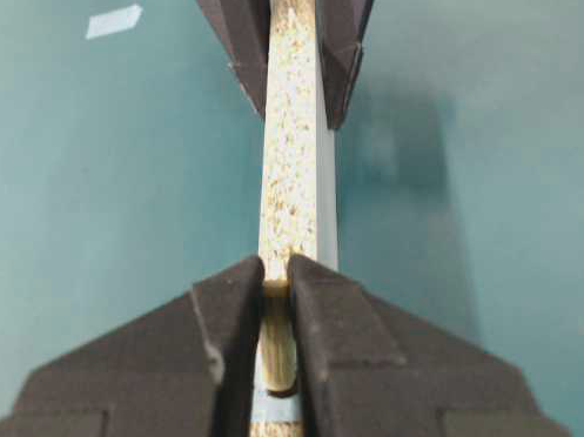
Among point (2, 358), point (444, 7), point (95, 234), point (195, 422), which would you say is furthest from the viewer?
point (444, 7)

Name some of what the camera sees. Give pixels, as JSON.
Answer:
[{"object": "rod", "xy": [277, 353]}]

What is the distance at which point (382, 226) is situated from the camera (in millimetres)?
264

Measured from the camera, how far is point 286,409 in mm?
170

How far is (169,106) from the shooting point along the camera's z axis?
329 millimetres

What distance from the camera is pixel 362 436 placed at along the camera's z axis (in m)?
0.074

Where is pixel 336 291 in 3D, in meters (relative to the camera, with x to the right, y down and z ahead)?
(0.007, 0.011, 0.117)

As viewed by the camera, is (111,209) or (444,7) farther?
(444,7)

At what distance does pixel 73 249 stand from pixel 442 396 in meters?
0.221

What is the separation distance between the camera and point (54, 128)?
0.331 metres

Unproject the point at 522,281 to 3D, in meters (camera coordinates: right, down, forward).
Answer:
(0.071, 0.020, 0.238)

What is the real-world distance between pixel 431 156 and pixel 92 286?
0.430 feet

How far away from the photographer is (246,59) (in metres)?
0.255

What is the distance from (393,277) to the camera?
0.247m

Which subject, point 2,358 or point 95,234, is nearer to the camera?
point 2,358

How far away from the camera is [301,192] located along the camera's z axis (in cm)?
20.6

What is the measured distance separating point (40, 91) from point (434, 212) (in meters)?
0.195
